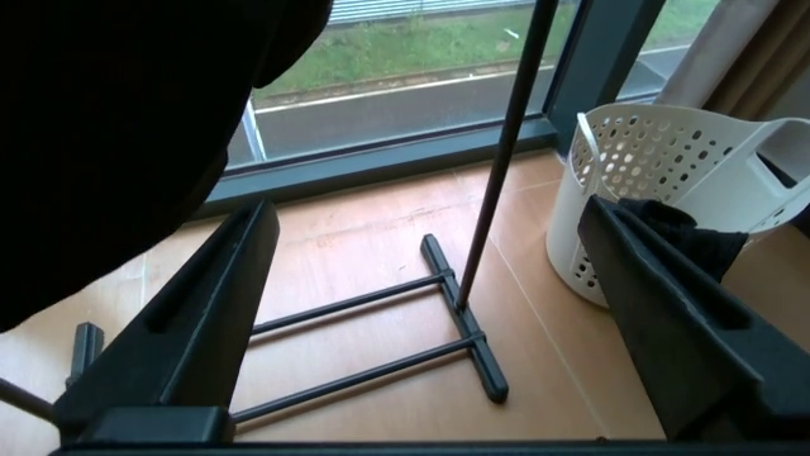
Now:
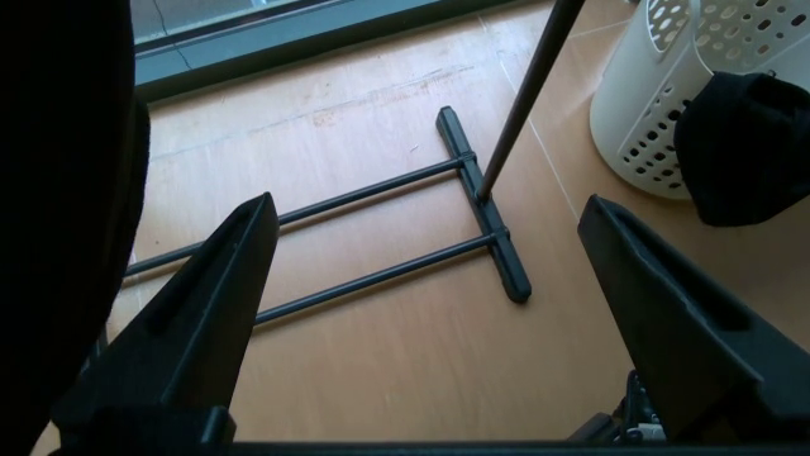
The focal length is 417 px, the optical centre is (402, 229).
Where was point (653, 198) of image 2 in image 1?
[603, 310]
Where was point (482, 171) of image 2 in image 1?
[459, 283]
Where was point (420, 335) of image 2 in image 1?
[407, 432]
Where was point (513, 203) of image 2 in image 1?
[488, 312]
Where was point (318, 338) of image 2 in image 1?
[308, 435]
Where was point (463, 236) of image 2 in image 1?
[445, 340]
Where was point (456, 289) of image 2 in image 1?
[439, 388]
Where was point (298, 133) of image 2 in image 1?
[303, 253]
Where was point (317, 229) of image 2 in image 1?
[314, 333]
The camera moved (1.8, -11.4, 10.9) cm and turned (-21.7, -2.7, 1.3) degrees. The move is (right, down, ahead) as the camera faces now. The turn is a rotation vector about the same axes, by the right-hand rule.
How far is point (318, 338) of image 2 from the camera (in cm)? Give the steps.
Same point in image 1: (308, 435)
Lens distortion: small
Without the rotation = (308, 435) rotated by (21.7, 2.7, -1.3) degrees = (340, 263)
Shift in y = 263 − 338 = -75 px
Pixels from centre = 263 − 229 = 34 px
Depth = (focal length × move down − pixels from centre × move ahead) / shift = (417 × (-11.4) − 34 × 10.9) / (-75) = (-4753.8 − 370.6) / (-75) = -5124.4 / (-75) = 68.3 cm
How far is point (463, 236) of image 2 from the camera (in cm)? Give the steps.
Same point in image 1: (445, 340)
Lens distortion: small
Without the rotation = (445, 340) rotated by (21.7, 2.7, -1.3) degrees = (464, 178)
Shift in y = 178 − 236 = -58 px
Pixels from centre = 178 − 229 = -51 px
Depth = (focal length × move down − pixels from centre × move ahead) / shift = (417 × (-11.4) − (-51) × 10.9) / (-58) = (-4753.8 − (-555.9)) / (-58) = -4197.9 / (-58) = 72.4 cm
